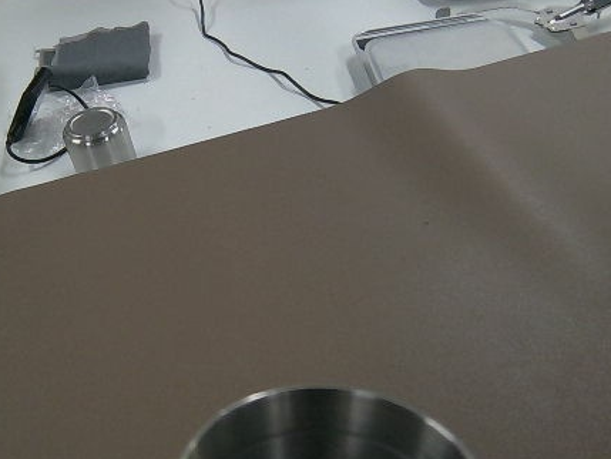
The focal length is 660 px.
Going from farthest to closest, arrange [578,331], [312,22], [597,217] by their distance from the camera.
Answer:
[312,22], [597,217], [578,331]

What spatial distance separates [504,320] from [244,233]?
0.487 feet

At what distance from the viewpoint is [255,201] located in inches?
15.78

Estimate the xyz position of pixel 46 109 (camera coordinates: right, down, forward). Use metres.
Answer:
(-0.272, -0.126, 0.680)

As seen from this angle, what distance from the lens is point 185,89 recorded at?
0.71 m

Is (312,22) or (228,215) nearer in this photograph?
(228,215)

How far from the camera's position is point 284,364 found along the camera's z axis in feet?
1.03

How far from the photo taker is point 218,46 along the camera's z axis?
30.37 inches

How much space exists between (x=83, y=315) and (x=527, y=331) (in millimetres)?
223

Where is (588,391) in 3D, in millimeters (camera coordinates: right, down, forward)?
(121, 70, 293)

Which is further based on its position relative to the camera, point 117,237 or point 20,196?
point 20,196

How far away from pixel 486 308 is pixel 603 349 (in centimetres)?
5.3

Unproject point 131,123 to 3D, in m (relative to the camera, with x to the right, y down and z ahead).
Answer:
(-0.177, -0.108, 0.666)

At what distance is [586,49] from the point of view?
495 mm

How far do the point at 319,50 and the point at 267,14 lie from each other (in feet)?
0.39

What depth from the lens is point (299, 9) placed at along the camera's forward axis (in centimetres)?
82.3

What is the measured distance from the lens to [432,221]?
0.38 meters

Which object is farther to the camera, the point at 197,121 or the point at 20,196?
the point at 197,121

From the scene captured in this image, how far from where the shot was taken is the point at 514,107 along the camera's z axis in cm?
44.9

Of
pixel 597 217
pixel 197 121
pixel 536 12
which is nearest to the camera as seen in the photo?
pixel 597 217

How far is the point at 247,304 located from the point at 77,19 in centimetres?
66.6

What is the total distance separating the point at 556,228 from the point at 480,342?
0.296ft

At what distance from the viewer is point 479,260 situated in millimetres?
353
